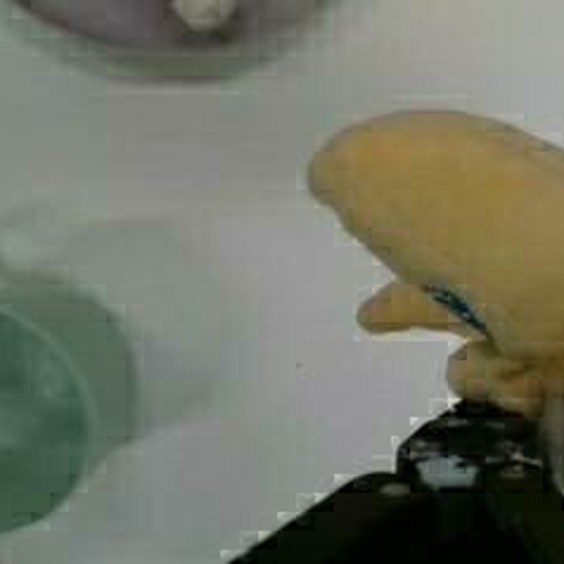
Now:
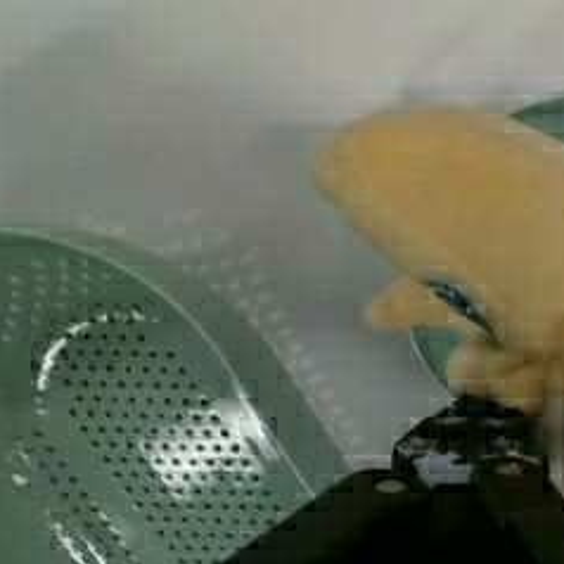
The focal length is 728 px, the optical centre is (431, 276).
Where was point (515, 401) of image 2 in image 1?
moved
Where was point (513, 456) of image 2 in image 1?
on the gripper
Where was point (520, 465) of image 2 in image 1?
on the gripper
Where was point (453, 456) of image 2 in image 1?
on the gripper
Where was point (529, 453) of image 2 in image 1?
on the gripper
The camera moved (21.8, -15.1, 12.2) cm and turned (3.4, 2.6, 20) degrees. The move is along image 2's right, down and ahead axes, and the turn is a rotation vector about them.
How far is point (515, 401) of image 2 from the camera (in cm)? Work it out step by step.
Same point in image 1: it moved, so can't triangulate
Depth ≈ 14.7 cm
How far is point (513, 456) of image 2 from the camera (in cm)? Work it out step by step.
Same point in image 1: it moves with the camera, so can't triangulate
Depth ≈ 11.9 cm
